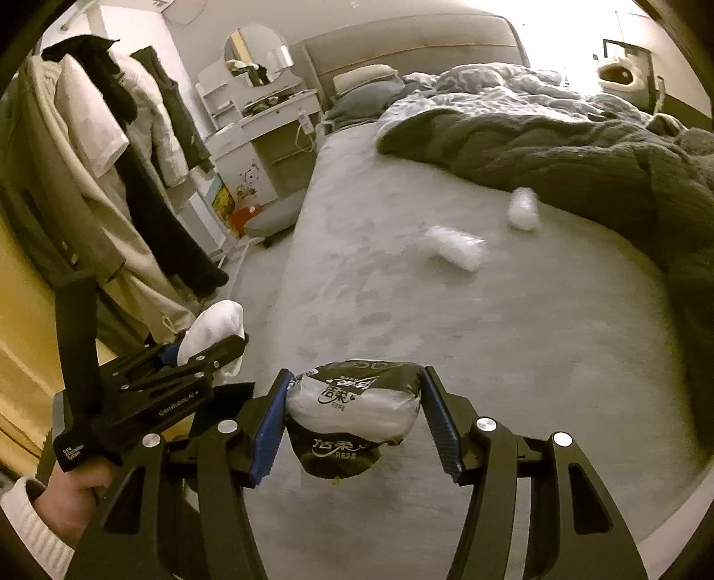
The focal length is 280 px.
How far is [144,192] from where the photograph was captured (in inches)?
19.90

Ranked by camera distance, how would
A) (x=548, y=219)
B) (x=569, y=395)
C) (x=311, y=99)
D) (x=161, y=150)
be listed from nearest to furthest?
1. (x=569, y=395)
2. (x=548, y=219)
3. (x=161, y=150)
4. (x=311, y=99)

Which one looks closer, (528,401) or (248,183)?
(528,401)

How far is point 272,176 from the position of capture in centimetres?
163.3

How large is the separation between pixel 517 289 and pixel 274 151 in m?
1.84

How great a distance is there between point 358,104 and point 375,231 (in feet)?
3.40

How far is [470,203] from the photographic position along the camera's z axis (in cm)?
33.1

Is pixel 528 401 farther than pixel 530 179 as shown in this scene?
No

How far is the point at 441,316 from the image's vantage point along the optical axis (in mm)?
226

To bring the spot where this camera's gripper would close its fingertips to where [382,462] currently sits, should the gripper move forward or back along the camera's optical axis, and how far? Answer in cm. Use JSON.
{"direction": "forward", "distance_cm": 2.7}

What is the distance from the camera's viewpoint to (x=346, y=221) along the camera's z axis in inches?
15.86

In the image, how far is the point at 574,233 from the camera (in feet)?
0.76

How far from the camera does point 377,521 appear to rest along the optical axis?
0.13 m

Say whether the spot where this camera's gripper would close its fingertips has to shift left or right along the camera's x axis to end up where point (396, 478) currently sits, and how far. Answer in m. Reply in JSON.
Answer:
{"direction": "right", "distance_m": 0.024}

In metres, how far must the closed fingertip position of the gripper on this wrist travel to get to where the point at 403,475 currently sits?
0.08

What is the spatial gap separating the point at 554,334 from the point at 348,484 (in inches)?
7.39

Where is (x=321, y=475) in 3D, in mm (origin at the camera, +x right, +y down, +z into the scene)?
(-14, 69, 92)

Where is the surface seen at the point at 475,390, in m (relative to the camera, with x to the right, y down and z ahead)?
(0.082, 0.063, 0.171)

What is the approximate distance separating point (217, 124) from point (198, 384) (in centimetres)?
204.2

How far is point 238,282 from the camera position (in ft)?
4.12

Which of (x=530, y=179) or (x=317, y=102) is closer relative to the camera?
(x=530, y=179)

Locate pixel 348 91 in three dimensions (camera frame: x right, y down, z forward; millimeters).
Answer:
(-42, -1075, 1107)

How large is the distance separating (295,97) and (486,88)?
106.3 cm

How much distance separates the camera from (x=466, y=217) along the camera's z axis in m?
0.31

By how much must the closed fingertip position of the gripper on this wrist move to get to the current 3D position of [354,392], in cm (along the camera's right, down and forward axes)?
(-0.2, -0.2, -3.0)

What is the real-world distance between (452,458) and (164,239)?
773mm

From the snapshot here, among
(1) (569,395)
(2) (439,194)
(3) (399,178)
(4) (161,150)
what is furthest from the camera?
(4) (161,150)
